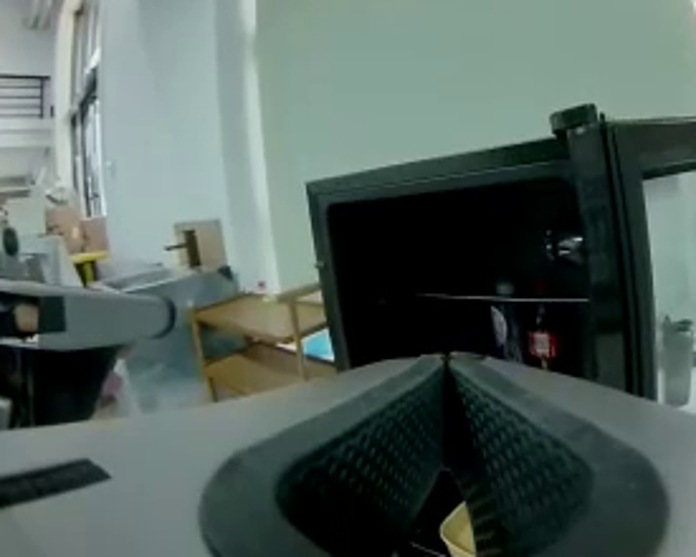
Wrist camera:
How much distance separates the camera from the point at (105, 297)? 20.5 centimeters.
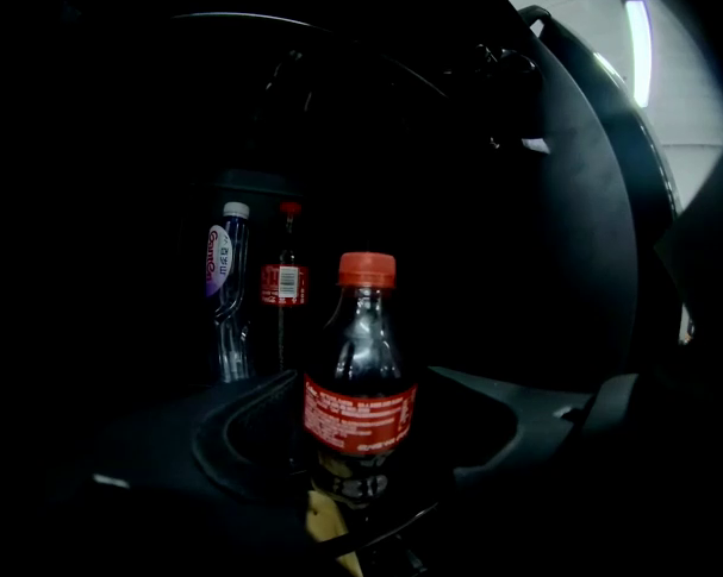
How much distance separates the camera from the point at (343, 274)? 8.7 centimeters.
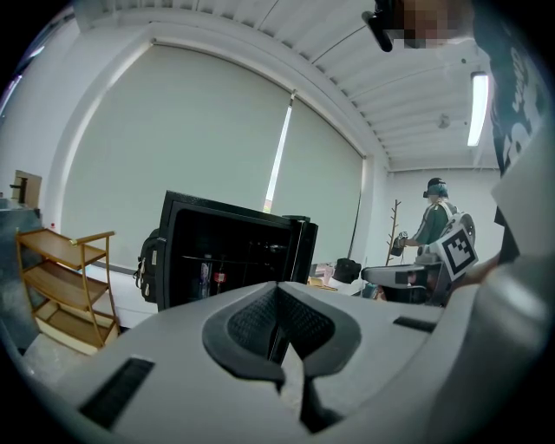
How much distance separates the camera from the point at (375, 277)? 18.0 centimeters.
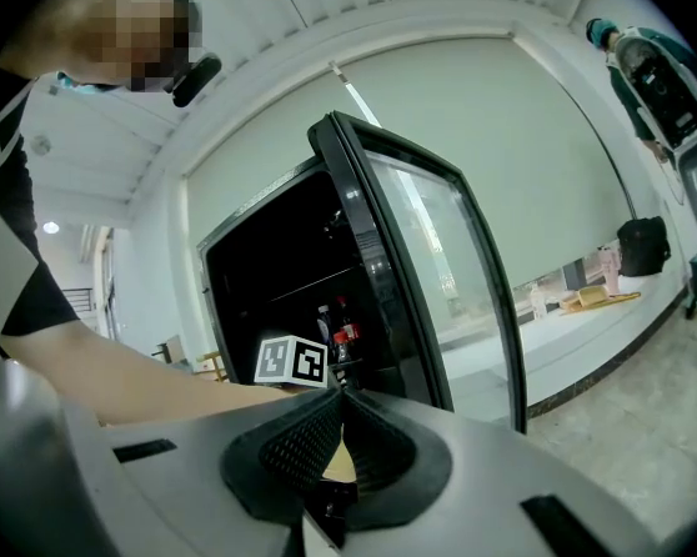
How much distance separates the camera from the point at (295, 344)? 24.2 centimeters.
